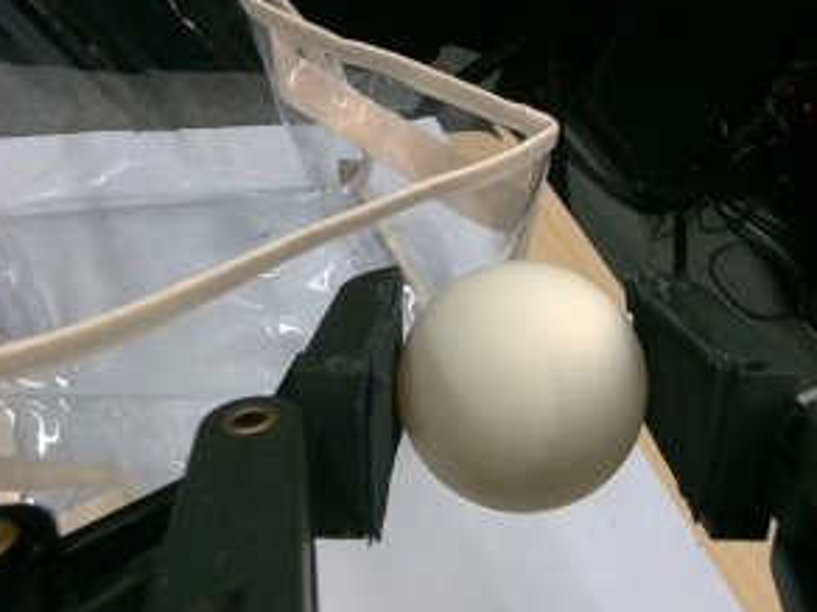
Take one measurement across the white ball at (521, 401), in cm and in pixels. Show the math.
True size ~ 3.7 cm
Opposite edges: (521, 264), (521, 510)
Size in pixels = 510 - 264 = 246 px
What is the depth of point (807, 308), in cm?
157.3
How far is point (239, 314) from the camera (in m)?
0.367
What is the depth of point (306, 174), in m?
0.452
